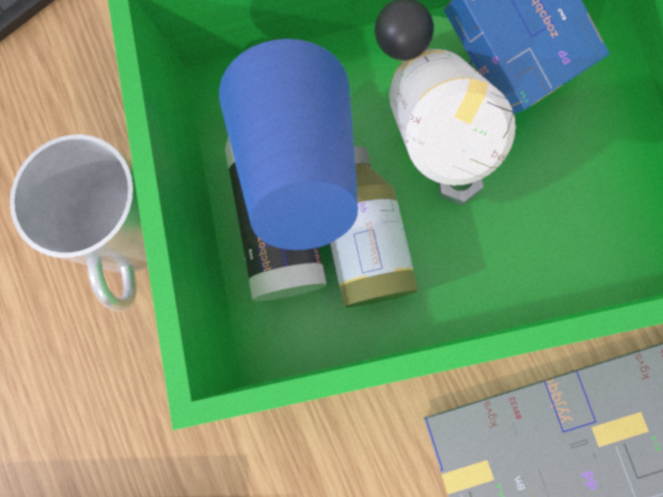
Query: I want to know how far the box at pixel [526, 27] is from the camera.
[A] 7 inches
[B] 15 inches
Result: B
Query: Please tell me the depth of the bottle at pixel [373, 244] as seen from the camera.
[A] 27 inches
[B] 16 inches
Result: B
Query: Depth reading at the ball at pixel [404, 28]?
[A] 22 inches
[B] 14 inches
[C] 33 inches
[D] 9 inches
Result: B
